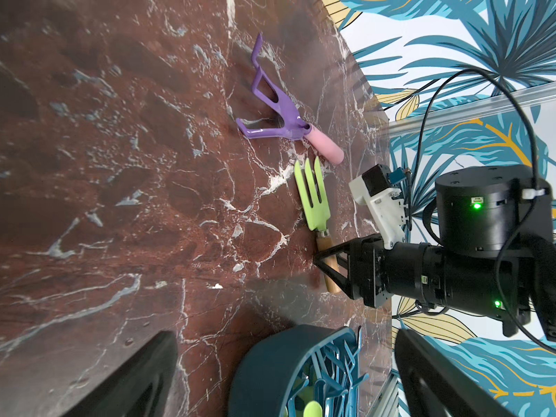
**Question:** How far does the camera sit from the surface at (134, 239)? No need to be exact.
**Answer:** 155 mm.

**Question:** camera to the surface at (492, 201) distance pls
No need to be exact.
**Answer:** 174 mm.

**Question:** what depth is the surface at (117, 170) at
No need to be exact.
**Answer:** 149 mm.

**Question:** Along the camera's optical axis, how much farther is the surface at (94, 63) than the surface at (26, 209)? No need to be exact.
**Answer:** 23 mm.

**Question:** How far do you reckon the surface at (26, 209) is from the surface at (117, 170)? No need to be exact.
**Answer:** 45 mm.

